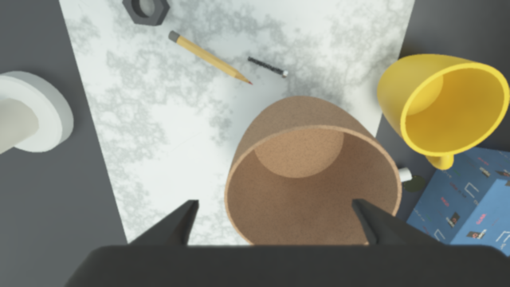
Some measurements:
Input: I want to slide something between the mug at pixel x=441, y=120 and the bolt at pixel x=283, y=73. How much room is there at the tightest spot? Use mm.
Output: 90
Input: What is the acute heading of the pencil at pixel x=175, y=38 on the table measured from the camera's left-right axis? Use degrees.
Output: 31
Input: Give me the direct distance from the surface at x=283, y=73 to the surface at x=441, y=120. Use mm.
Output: 157
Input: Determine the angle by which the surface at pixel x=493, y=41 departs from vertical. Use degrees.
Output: 90
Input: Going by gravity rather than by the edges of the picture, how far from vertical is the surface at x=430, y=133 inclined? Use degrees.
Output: 3
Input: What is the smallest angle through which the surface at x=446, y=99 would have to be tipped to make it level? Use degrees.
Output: 80
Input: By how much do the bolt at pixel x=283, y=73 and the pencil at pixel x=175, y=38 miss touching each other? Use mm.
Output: 13
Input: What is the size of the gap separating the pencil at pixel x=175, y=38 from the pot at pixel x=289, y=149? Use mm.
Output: 27
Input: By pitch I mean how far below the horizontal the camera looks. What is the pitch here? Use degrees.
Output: 61
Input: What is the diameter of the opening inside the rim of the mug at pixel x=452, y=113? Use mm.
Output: 69
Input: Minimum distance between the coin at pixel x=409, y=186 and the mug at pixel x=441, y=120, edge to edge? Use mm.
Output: 57
